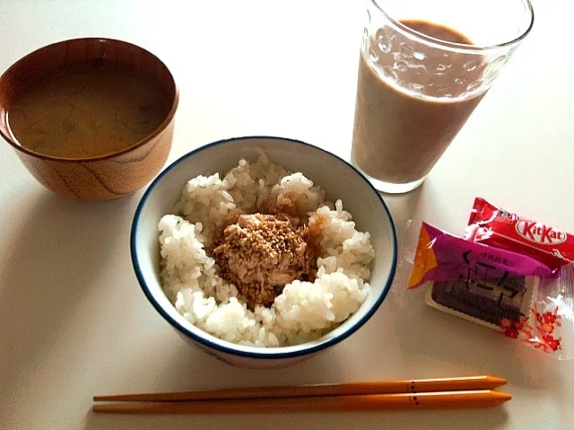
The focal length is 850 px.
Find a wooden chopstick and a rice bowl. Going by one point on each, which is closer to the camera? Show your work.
Wooden chopstick: pixel (316, 404), depth: about 41.0 cm
Rice bowl: pixel (291, 162), depth: about 46.0 cm
Comparison: 41.0 < 46.0
Closer: wooden chopstick
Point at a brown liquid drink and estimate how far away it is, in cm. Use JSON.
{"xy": [411, 101], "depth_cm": 43.1}
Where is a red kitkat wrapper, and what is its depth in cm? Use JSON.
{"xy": [518, 234], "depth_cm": 46.7}
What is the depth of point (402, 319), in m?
0.446
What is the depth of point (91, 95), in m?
0.484
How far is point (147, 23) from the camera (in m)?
0.584
